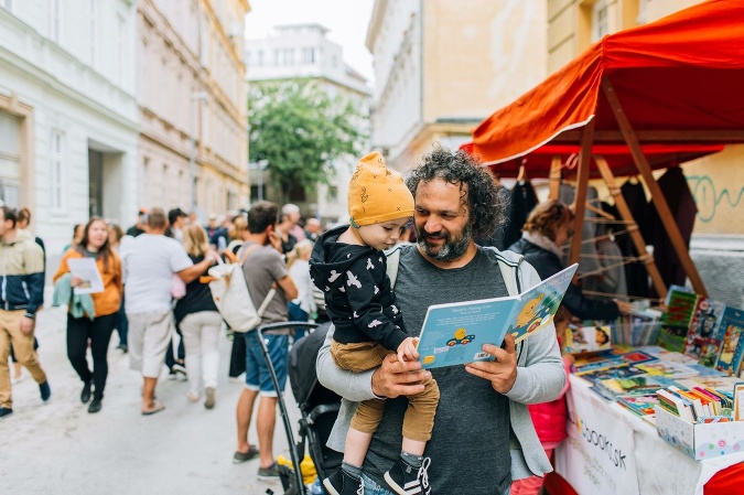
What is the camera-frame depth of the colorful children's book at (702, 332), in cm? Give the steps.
Edges: (712, 299), (694, 357)
Real size across the view ≈ 38.9 cm
Size in pixels = √((712 - 694)² + (357 - 299)²) = 61 px
Focal length ≈ 580 px
Depth = focal length × real size / size in pixels = 580 × 38.9 / 61 = 369.9 cm
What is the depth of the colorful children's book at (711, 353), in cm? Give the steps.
Edges: (714, 338), (706, 366)
Real size across the view ≈ 17.6 cm
Size in pixels = √((714 - 706)² + (366 - 338)²) = 29 px
Depth = focal length × real size / size in pixels = 580 × 17.6 / 29 = 352.0 cm
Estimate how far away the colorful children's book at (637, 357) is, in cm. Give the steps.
Edges: (620, 356), (657, 358)
Real size across the view ≈ 23.7 cm
Size in pixels = √((657 - 620)² + (358 - 356)²) = 37 px
Depth = focal length × real size / size in pixels = 580 × 23.7 / 37 = 371.5 cm
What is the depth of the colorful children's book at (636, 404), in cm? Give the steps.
Edges: (616, 402), (657, 400)
Real size across the view ≈ 20.5 cm
Size in pixels = √((657 - 616)² + (402 - 400)²) = 41 px
Depth = focal length × real size / size in pixels = 580 × 20.5 / 41 = 290.0 cm
